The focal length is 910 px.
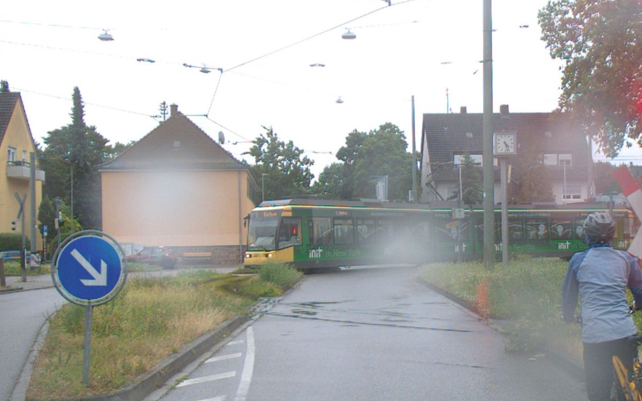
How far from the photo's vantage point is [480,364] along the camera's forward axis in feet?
35.0

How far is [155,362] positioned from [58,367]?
1063 mm

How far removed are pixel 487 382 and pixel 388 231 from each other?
37.3 metres

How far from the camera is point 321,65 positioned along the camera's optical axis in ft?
79.5

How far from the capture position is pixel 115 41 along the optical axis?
36.7 m

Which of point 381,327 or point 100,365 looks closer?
point 100,365

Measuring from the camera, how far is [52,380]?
29.1ft

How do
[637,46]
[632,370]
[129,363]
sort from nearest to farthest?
[632,370], [129,363], [637,46]

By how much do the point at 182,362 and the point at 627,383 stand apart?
6.33 meters

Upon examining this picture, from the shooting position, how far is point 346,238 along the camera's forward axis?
144ft

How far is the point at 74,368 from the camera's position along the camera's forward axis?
8.96 metres

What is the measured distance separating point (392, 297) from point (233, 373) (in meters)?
13.3

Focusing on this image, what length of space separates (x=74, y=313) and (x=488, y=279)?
1058 centimetres

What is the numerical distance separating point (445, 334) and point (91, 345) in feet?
17.6

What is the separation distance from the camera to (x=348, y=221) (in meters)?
44.0

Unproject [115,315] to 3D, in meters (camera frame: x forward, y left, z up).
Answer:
(13.04, 2.88, -1.55)

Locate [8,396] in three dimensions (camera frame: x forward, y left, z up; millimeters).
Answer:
(8647, 2879, -1727)

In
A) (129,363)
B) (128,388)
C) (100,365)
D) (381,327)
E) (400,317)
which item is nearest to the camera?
(128,388)

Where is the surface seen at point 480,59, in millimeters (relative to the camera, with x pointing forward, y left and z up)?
(26358, -4625, 3915)

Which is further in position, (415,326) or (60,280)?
(415,326)

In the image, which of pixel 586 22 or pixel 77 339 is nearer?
pixel 586 22

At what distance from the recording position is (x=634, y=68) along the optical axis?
3310 cm

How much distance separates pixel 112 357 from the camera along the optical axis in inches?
418
